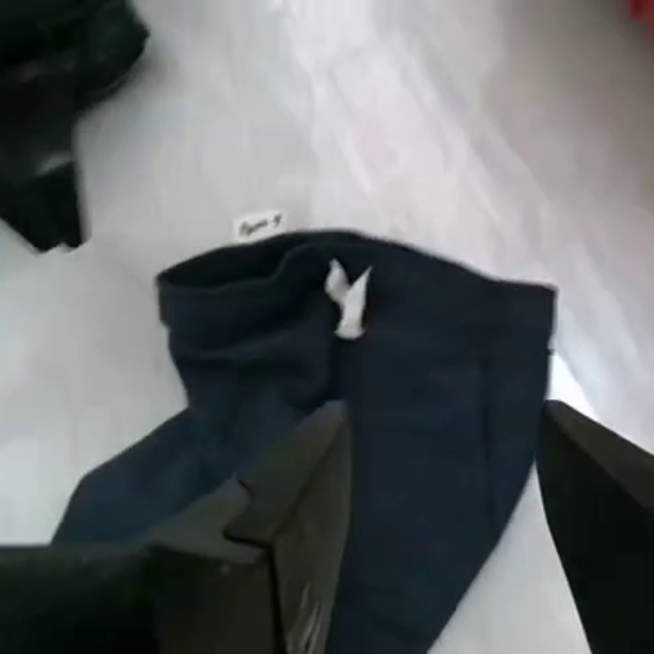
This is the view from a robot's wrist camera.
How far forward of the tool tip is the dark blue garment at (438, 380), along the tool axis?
about 18.8 centimetres
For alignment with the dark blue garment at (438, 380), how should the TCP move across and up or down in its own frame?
right by 1.7 centimetres, down by 8.0 centimetres
